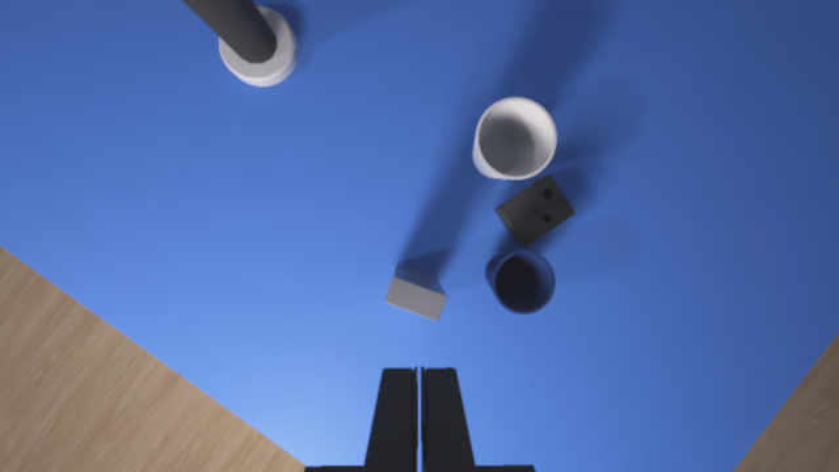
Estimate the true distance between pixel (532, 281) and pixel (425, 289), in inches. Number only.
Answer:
6
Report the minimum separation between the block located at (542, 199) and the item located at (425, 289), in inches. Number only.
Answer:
4
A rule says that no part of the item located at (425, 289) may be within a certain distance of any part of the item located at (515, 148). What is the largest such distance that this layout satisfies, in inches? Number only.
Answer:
5
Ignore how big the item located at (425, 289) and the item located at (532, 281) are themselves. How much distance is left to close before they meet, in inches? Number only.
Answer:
2
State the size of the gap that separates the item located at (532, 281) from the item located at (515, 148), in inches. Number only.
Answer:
3
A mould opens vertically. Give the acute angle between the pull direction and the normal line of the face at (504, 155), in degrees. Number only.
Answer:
0
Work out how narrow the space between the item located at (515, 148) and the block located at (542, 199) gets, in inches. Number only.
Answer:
1
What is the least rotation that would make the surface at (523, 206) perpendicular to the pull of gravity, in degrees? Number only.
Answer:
0
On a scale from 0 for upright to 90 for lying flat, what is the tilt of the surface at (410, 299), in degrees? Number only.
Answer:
90
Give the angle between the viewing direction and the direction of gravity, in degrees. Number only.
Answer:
2
